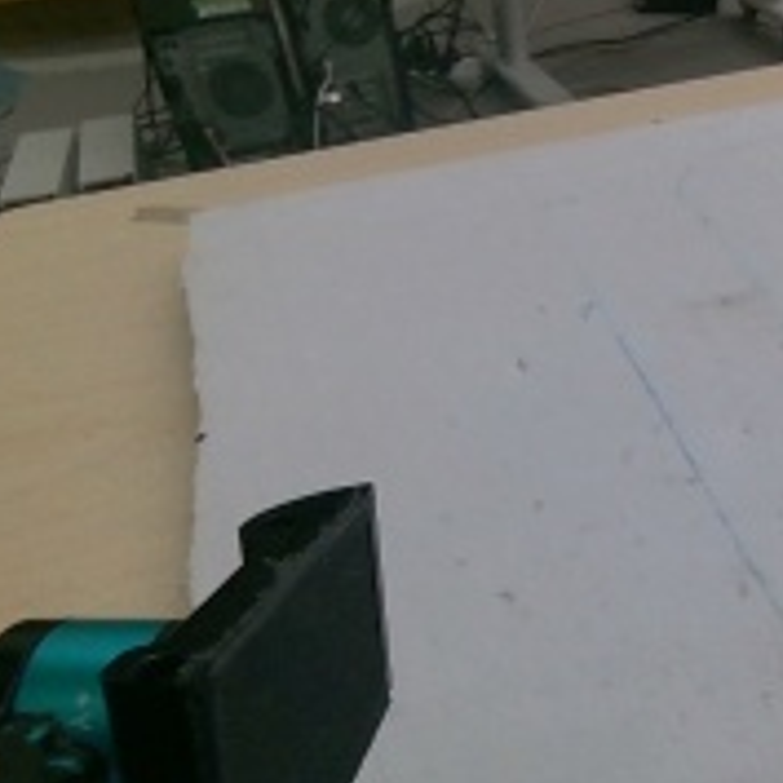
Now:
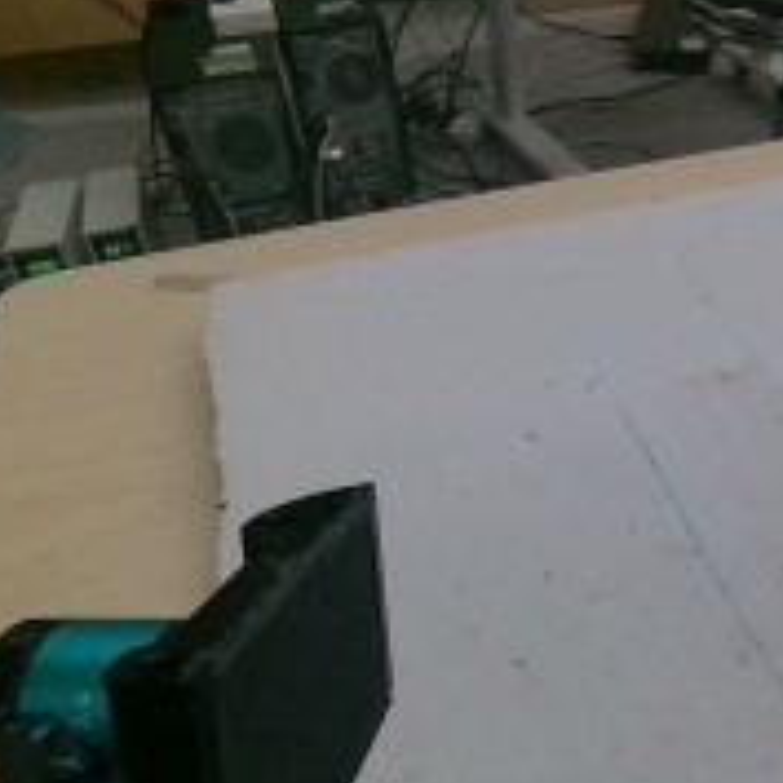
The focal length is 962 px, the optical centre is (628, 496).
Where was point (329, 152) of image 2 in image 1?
[327, 97]
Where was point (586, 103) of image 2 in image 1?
[591, 46]
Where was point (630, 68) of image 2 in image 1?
[635, 10]
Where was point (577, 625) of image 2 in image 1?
[568, 557]
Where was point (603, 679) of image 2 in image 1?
[595, 611]
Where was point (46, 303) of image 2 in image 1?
[20, 236]
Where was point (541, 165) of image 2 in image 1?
[543, 105]
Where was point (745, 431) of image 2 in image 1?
[746, 357]
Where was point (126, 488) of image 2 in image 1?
[102, 423]
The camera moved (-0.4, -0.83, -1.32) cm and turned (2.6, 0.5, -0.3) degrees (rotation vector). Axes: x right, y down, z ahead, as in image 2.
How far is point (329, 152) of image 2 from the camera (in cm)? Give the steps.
Same point in image 1: (327, 97)
Lens distortion: small
With the camera's turn undone = (327, 97) rotated by (-2.6, -0.5, 0.3) degrees = (325, 145)
Shift in y = 145 - 152 = -7 px, too small to triangulate
Estimated depth ≈ 148.8 cm
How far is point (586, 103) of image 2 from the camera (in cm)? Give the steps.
Same point in image 1: (591, 46)
Lens distortion: small
With the camera's turn undone = (591, 46) rotated by (-2.6, -0.5, 0.3) degrees = (586, 98)
Shift in y = 98 - 103 = -5 px, too small to triangulate
Estimated depth ≈ 203.2 cm
